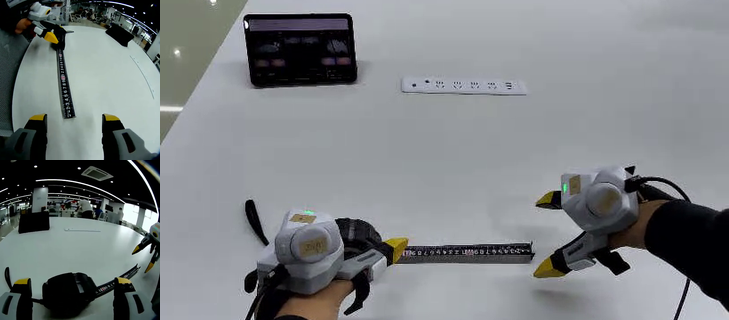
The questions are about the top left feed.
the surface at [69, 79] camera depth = 0.195 m
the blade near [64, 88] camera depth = 0.165 m
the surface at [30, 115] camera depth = 0.125 m
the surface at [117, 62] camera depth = 0.277 m
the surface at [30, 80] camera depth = 0.173 m
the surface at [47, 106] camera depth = 0.146 m
